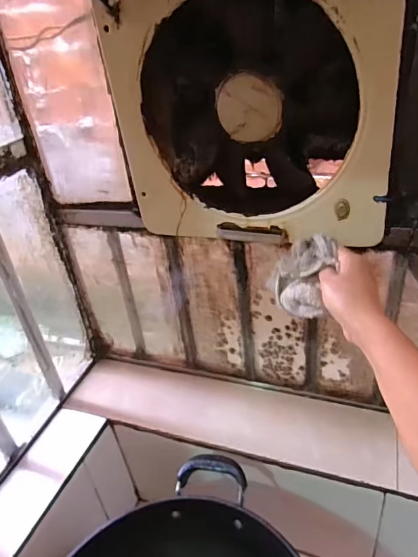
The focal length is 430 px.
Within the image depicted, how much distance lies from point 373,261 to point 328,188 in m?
0.117

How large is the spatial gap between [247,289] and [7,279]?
347 millimetres

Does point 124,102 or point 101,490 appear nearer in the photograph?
point 124,102

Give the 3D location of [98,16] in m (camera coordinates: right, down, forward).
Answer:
(-0.121, -0.288, 0.464)

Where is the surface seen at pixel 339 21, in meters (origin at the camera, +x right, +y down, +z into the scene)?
(0.124, -0.244, 0.398)

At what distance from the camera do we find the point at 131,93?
50.4 centimetres

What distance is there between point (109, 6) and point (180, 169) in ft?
0.782

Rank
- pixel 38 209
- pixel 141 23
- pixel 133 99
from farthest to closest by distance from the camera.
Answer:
pixel 38 209, pixel 133 99, pixel 141 23

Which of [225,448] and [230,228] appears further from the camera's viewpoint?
[225,448]

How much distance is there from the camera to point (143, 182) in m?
0.568

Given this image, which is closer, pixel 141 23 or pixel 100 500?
pixel 141 23

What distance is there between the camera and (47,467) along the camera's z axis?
2.242 feet

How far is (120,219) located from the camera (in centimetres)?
64.4

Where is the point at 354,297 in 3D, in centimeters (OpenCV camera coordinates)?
(14.2, 1.8, 41.4)

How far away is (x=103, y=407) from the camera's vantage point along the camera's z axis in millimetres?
748

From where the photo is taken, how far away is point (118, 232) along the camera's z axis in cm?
65.4

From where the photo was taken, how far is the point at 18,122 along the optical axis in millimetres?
593

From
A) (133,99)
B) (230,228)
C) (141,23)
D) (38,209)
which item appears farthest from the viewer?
(38,209)

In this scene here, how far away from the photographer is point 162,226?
599 mm

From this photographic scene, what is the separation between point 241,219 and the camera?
1.801 ft

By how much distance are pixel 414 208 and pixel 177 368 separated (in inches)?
19.17

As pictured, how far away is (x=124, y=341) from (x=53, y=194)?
0.296 m

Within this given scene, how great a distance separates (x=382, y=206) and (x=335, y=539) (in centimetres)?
57.0
